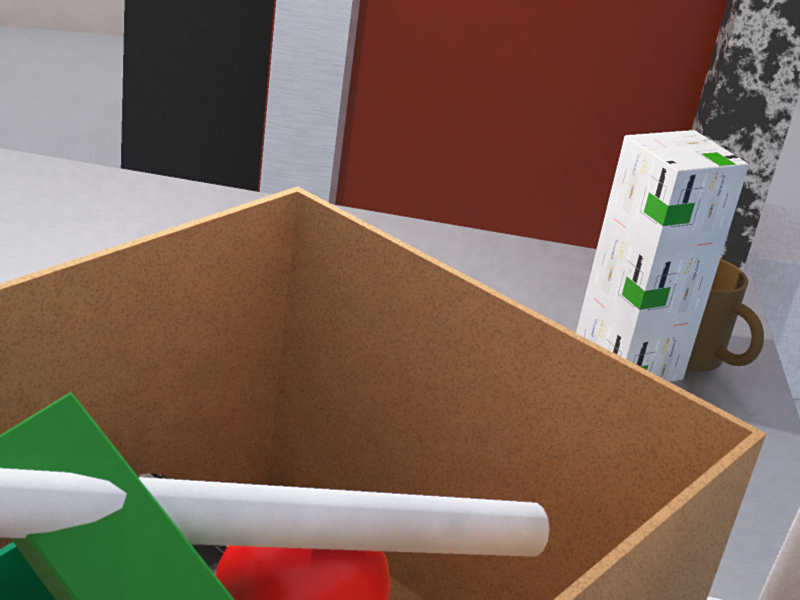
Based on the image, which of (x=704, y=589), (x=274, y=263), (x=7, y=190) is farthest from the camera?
(x=7, y=190)

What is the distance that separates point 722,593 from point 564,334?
0.279 m

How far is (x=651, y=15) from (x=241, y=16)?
757 millimetres

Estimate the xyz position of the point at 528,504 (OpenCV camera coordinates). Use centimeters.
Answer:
(5.9, 9.4, 55.1)

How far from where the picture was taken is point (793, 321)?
2.263m

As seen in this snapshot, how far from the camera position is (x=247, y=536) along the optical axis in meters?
0.473

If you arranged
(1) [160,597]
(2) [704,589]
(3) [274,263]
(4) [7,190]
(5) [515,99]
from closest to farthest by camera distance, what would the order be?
(1) [160,597] < (2) [704,589] < (3) [274,263] < (4) [7,190] < (5) [515,99]

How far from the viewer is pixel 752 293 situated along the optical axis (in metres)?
1.143

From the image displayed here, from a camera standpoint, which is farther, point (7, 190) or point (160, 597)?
point (7, 190)

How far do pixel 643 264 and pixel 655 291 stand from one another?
0.025 meters

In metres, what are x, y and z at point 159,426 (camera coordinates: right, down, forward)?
(-0.137, 0.072, 0.682)

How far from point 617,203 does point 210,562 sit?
0.474 metres

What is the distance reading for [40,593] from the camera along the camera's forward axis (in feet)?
1.702

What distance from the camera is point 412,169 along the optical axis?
6.838ft

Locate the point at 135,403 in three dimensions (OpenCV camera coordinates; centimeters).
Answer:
(-14.6, 5.7, 65.8)

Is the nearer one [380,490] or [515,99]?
[380,490]

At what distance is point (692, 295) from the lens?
3.082ft

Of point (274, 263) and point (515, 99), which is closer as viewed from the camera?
point (274, 263)

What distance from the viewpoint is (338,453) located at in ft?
2.408

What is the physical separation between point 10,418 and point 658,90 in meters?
1.565

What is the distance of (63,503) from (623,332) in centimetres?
58.9

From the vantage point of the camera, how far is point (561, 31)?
1.940 metres

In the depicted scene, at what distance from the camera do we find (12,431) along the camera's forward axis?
449mm
